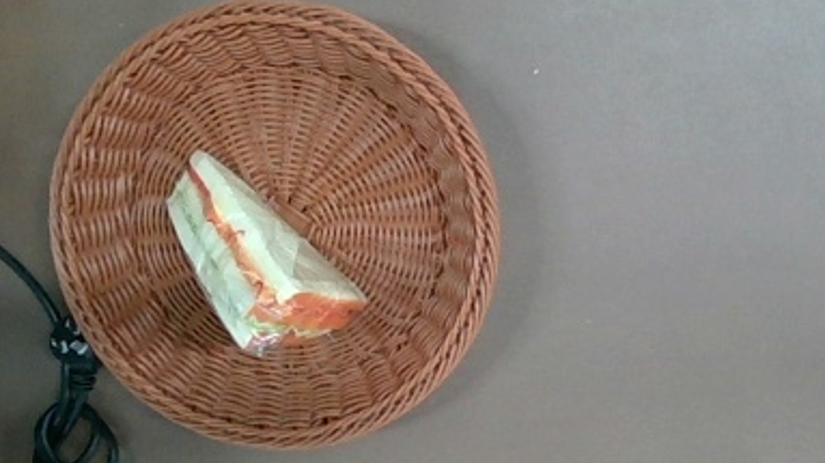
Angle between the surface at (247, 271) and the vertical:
48°
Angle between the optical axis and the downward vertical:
9°
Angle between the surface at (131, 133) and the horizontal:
55°
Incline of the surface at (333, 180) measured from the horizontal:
3°
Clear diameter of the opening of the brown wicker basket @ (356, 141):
27.3 cm
